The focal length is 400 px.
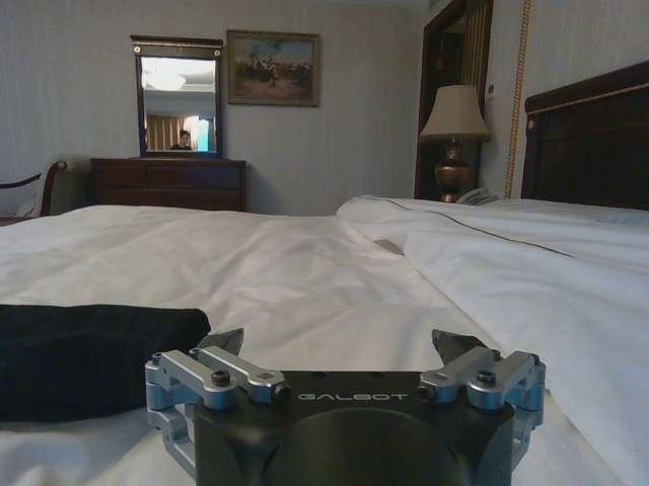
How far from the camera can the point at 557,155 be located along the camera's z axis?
1811 mm

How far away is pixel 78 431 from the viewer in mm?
268

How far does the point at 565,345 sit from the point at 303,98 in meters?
3.536

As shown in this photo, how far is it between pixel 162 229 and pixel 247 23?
2.963 m

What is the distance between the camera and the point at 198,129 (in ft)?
11.348

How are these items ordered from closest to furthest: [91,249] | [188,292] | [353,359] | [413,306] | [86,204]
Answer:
[353,359] < [413,306] < [188,292] < [91,249] < [86,204]

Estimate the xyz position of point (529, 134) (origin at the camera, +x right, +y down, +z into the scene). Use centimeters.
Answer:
(104.7, -56.1, 197.0)

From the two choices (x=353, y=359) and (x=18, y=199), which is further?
(x=18, y=199)

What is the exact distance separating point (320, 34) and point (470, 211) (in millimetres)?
3152

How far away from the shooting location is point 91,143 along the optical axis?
339.2 centimetres

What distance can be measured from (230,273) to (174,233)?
403 millimetres

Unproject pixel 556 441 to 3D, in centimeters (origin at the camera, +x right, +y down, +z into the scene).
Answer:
(15.5, 12.9, 25.8)

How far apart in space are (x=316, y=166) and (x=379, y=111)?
0.767 meters

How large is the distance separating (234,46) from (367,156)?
1.504m

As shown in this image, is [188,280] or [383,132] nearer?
[188,280]

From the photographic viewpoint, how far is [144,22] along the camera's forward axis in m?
3.272

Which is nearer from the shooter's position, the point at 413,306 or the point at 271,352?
the point at 271,352

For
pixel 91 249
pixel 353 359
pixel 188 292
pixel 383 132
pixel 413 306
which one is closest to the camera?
pixel 353 359

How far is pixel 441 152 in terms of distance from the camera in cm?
348.9

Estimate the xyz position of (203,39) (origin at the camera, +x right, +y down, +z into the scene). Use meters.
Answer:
(-0.986, -1.746, 3.328)

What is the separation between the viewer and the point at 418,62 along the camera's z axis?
11.865ft

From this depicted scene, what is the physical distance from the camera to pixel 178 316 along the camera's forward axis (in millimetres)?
379

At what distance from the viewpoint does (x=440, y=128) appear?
7.761 feet
